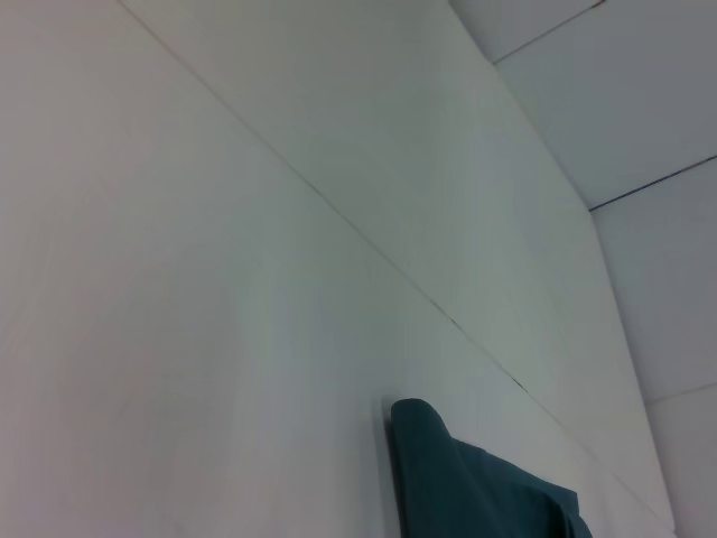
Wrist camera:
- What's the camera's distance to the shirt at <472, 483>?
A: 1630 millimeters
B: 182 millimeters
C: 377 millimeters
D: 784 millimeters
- C
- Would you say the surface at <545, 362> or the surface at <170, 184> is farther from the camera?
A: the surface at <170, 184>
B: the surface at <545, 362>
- B
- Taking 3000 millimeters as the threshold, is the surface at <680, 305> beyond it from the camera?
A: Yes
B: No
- B
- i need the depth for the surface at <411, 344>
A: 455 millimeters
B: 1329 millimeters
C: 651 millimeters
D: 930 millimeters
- A
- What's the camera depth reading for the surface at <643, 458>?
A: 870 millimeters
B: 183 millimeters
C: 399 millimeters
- A
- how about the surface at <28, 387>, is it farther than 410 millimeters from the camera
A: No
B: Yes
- A
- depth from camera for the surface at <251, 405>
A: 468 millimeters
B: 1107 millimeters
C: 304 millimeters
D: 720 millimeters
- C
